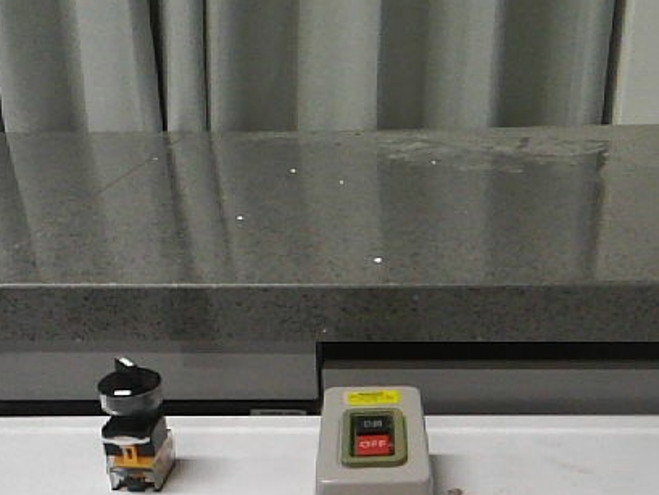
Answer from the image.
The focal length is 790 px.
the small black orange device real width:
3.3 cm
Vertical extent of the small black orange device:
6.7 cm
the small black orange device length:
7.4 cm
